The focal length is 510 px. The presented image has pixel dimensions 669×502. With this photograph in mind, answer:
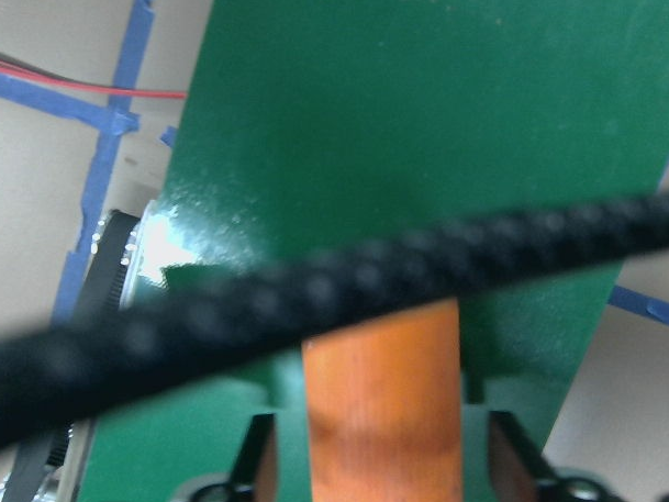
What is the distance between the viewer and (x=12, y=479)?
0.183 metres

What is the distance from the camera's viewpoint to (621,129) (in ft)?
0.517

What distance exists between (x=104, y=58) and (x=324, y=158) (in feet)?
0.425

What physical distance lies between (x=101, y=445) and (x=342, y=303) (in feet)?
0.331

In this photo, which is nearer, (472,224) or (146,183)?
(472,224)

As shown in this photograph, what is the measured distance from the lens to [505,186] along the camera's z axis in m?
0.160

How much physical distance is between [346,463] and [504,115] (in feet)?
0.373

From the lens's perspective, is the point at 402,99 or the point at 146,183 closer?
the point at 402,99

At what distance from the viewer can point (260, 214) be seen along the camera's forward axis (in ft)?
0.534

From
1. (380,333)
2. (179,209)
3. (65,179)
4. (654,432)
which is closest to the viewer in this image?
(380,333)

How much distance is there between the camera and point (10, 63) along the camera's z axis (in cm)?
22.4

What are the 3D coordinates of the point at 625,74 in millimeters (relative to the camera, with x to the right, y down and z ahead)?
(89, -54, 155)

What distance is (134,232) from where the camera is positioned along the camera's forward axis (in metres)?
0.196

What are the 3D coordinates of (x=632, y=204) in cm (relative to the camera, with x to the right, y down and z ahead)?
(9.8, -1.5, 16.6)

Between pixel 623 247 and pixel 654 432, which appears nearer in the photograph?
pixel 623 247

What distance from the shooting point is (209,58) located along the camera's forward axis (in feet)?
0.510

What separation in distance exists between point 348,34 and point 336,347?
3.66 inches

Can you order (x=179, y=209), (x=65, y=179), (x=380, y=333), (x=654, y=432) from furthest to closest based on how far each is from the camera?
(x=654, y=432) → (x=65, y=179) → (x=179, y=209) → (x=380, y=333)

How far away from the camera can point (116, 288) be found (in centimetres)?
19.4

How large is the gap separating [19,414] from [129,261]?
0.078 m

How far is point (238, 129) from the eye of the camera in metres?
0.159

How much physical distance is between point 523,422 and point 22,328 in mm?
226

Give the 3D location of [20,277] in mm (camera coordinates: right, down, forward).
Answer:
(-147, 12, 239)
